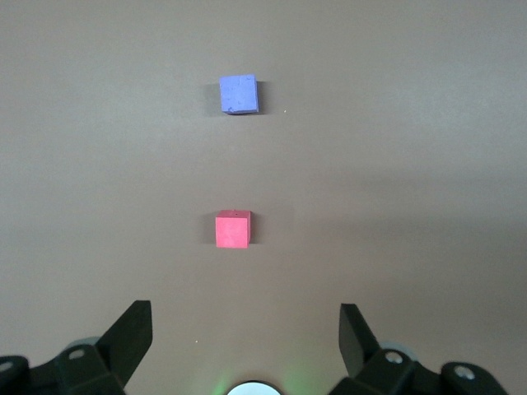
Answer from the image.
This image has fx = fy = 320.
The red-pink cube near (233, 222) is roughly 64mm across.
Going straight from the red-pink cube near (233, 222) to the purple-blue cube near (239, 90) covers 234mm.
In reality, the purple-blue cube near (239, 90) is 63mm wide.
